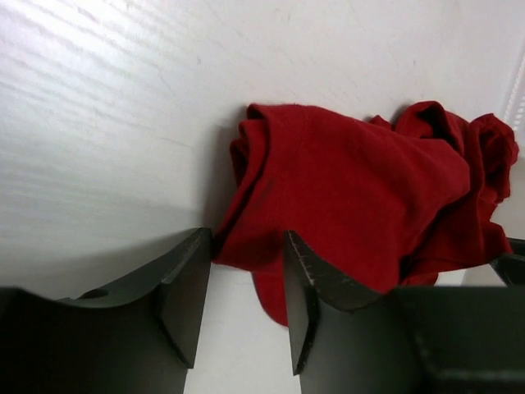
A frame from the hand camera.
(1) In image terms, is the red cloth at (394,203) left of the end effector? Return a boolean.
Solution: False
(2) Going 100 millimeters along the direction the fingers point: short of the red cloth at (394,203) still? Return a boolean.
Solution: False
